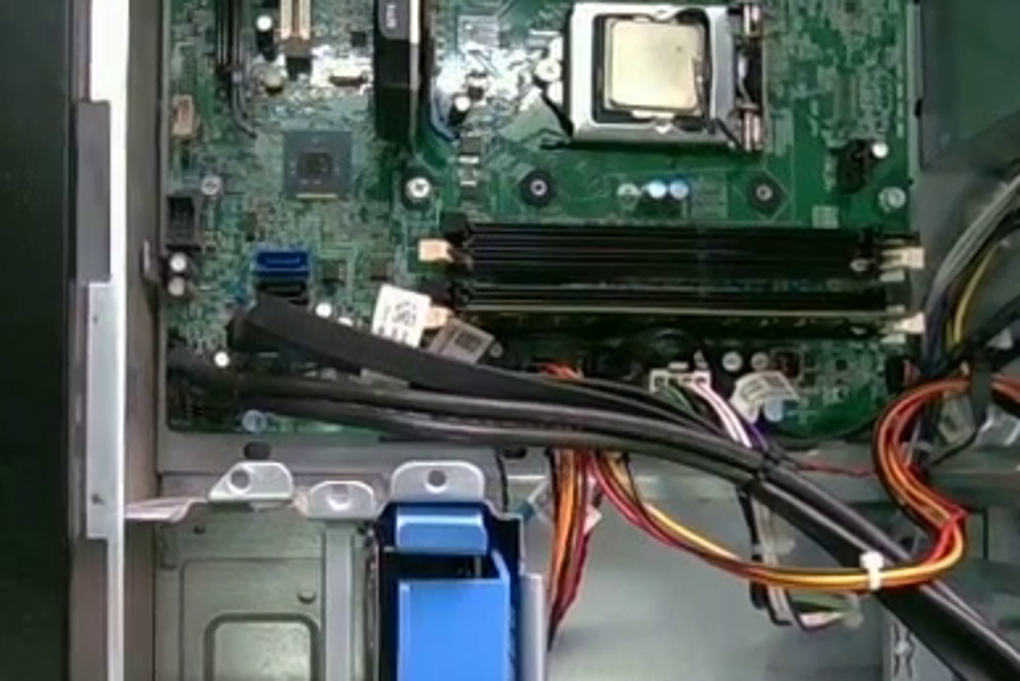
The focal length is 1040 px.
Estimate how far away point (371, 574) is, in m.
0.20
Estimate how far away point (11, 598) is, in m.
0.17
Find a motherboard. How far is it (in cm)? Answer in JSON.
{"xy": [540, 85], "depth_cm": 34.0}
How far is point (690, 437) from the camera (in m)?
0.28
